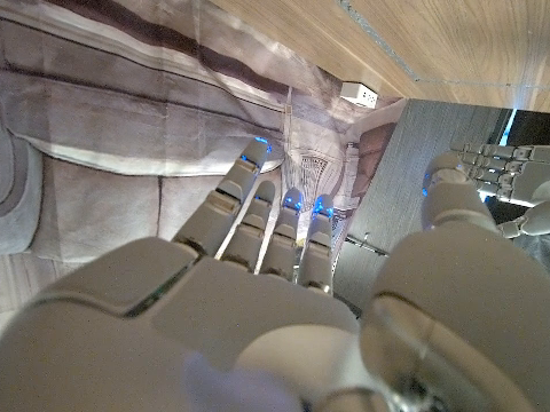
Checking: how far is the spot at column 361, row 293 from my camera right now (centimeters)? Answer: 220.8 centimeters
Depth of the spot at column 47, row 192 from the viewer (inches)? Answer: 16.4 inches
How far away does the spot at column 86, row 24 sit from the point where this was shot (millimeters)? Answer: 389 millimeters
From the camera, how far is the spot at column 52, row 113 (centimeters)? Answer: 38.2 centimeters
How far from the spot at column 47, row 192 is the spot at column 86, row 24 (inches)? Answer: 9.0 inches
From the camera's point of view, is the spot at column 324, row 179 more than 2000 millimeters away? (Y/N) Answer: N
